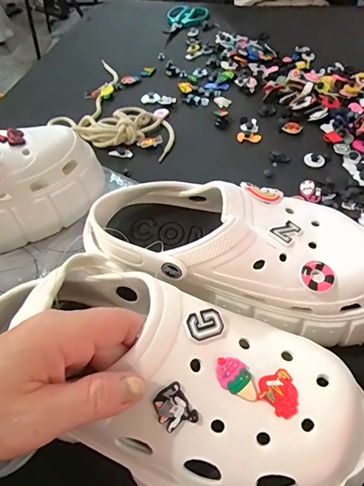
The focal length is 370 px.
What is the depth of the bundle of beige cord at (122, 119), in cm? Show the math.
Opposite edges: (47, 122), (175, 137)
Physical span ~ 19.1 cm
Span in pixels = sqrt((175 - 47)**2 + (137 - 122)**2) = 129 px
Depth = focal length * physical span / span in pixels = 370 * 19.1 / 129 = 54.8 cm
